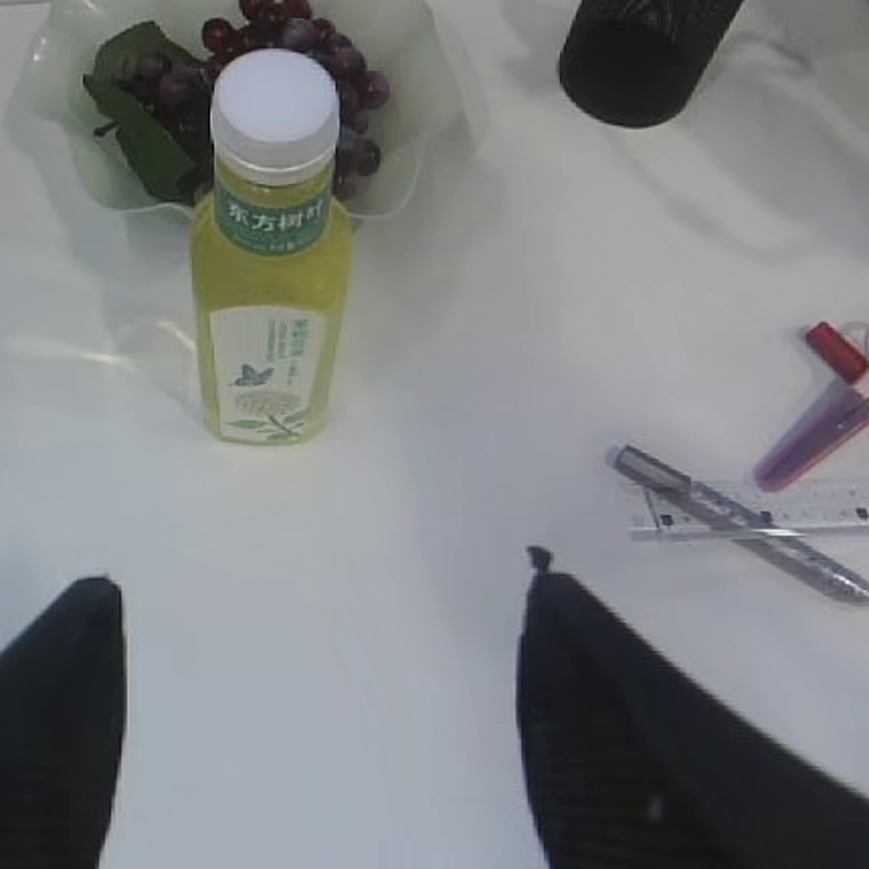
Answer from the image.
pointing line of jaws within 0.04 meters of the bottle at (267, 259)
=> yes
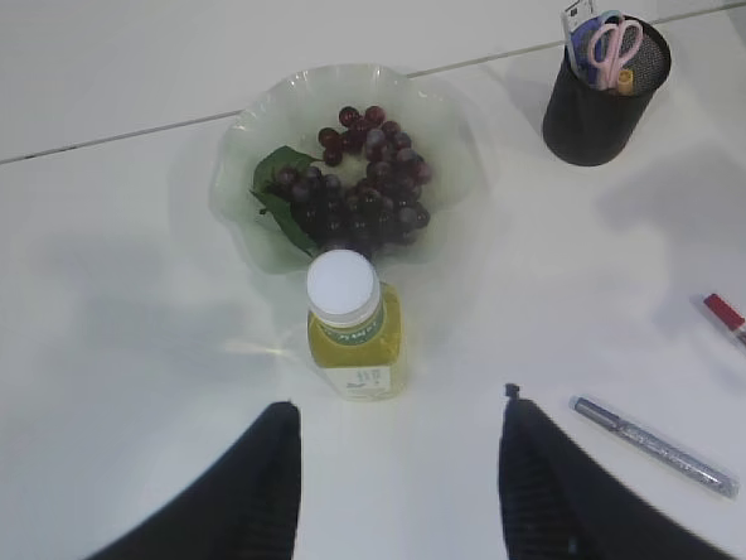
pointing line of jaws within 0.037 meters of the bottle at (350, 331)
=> no
